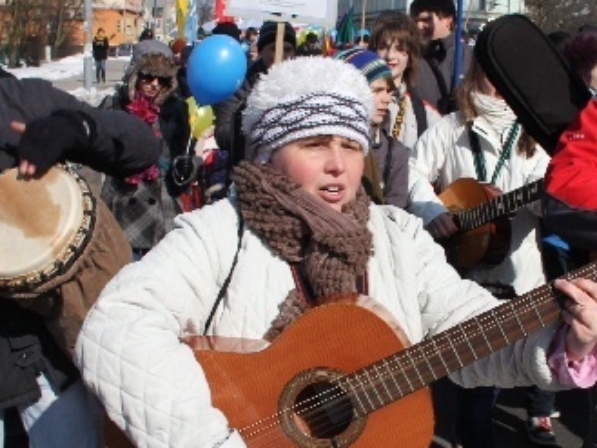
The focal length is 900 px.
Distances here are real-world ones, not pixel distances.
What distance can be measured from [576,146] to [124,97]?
3383 mm

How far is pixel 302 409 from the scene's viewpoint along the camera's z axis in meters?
2.00

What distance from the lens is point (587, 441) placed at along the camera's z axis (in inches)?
106

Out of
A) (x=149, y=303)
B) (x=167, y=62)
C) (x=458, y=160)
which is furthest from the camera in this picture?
(x=167, y=62)

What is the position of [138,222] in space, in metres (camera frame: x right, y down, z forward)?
(-0.82, -0.01, 4.82)

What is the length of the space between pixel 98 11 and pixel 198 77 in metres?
62.1

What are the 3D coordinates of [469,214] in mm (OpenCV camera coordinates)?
(741, -40, 3878)

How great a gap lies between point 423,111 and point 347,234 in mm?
3619

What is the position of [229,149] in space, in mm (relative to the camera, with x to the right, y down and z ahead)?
(-333, -363, 4503)

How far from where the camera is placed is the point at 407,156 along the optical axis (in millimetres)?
4151

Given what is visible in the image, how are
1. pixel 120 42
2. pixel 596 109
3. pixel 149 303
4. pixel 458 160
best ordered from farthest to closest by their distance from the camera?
pixel 120 42
pixel 458 160
pixel 596 109
pixel 149 303

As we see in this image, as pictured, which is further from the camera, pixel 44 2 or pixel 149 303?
pixel 44 2

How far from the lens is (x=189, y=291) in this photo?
2.01 m

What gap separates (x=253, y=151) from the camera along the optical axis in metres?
2.22

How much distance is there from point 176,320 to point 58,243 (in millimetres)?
830

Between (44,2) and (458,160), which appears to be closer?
(458,160)

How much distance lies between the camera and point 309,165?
208 centimetres

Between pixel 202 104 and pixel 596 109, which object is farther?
pixel 202 104

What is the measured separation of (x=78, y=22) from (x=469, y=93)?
5972 centimetres

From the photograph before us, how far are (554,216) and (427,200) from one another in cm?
156

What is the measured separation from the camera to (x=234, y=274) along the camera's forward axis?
2.06m

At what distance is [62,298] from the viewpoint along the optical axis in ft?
9.03

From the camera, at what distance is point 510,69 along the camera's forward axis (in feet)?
10.2
